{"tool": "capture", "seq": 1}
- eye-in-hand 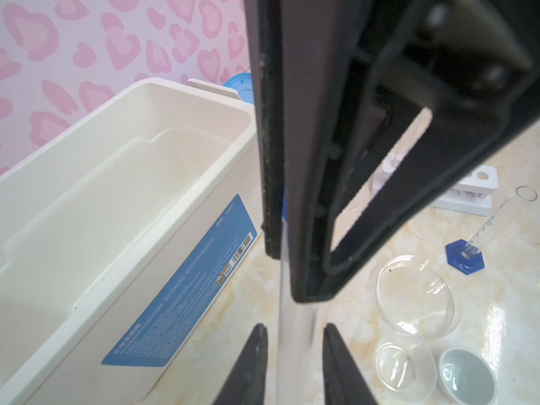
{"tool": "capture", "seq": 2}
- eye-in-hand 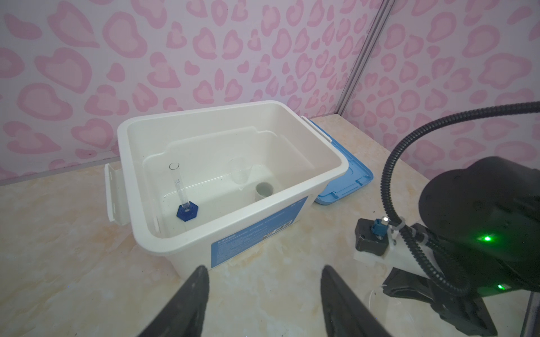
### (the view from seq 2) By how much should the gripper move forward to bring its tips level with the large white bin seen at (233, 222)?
Something like 0.103 m.

